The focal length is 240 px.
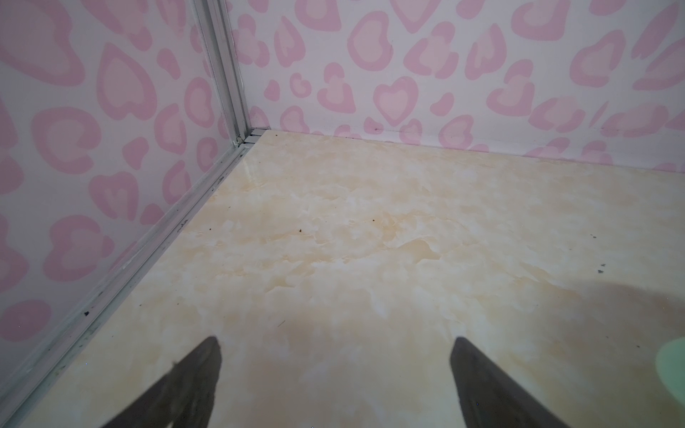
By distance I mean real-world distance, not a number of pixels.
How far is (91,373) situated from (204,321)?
7.7 centimetres

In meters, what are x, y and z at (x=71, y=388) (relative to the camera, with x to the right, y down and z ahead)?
(-0.184, 0.115, 0.168)

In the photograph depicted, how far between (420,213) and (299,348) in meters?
0.198

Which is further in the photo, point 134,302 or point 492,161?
point 492,161

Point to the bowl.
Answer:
(673, 365)

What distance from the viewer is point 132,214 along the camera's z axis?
0.995 ft

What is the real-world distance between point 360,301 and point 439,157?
0.274 m

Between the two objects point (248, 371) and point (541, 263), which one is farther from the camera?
point (541, 263)

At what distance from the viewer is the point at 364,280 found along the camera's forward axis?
0.230 m

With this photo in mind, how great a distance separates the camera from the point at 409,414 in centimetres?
16.0

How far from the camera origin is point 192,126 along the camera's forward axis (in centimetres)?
38.3

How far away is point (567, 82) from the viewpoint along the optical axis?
351mm

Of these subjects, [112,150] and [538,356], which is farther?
[112,150]

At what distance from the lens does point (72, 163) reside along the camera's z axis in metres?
0.239

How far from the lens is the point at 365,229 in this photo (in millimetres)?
275

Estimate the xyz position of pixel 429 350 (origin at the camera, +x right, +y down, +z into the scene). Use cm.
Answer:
(7.4, 10.0, 18.7)

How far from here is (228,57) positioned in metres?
0.395

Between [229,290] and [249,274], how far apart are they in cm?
2.1
